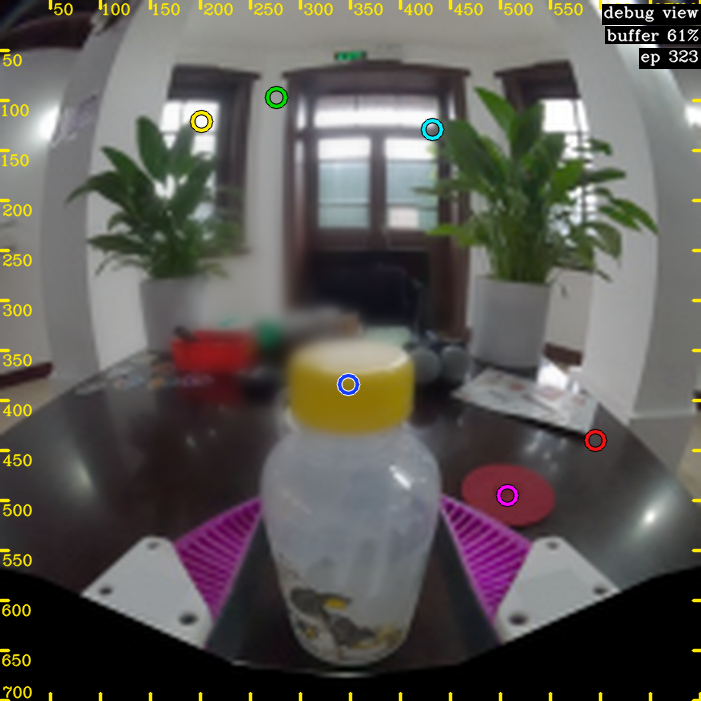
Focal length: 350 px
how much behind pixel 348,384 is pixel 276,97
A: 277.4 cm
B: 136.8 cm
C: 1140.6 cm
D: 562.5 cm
A
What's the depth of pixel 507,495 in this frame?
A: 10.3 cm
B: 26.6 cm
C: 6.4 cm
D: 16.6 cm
B
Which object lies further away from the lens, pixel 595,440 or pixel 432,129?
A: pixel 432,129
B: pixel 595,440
A
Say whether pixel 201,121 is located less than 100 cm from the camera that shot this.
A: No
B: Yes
A
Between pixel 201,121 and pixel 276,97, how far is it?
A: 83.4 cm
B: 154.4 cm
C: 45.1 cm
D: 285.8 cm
A
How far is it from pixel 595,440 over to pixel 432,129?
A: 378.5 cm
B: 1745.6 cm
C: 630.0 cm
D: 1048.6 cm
A
